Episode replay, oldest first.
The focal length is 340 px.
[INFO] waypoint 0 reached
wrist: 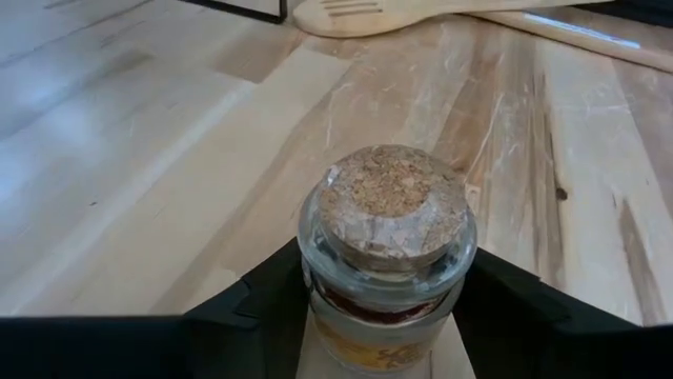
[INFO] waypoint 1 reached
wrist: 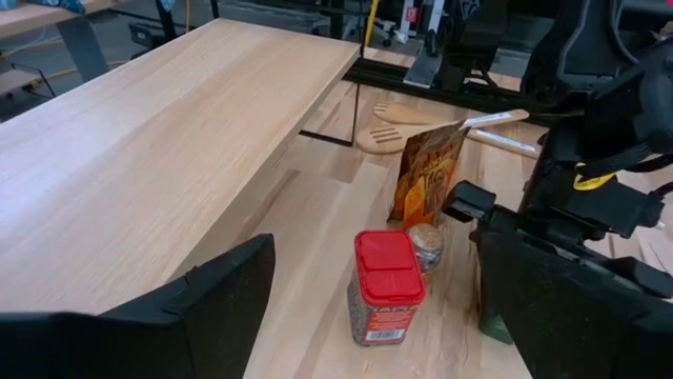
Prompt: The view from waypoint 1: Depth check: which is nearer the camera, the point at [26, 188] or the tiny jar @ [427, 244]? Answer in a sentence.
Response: Of the point at [26, 188] and the tiny jar @ [427, 244], the lower depth value goes to the point at [26, 188].

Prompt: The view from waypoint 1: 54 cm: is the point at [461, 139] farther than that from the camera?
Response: No.

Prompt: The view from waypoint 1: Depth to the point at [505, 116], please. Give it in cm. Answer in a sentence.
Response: The distance between the lens and the point at [505, 116] is 56.1 cm.

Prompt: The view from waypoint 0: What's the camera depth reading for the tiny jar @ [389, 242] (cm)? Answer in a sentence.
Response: The camera sees the tiny jar @ [389, 242] at a depth of 6.5 cm.

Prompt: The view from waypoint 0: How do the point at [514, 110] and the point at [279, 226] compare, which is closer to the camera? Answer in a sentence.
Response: Of the two, the point at [514, 110] and the point at [279, 226], the one nearest the camera is the point at [279, 226].

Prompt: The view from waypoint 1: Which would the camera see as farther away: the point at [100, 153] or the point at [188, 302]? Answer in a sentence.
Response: Measured from the camera, the farther of the point at [100, 153] and the point at [188, 302] is the point at [100, 153].

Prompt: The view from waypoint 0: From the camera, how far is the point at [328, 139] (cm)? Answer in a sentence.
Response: The distance from the camera to the point at [328, 139] is 17.4 cm.

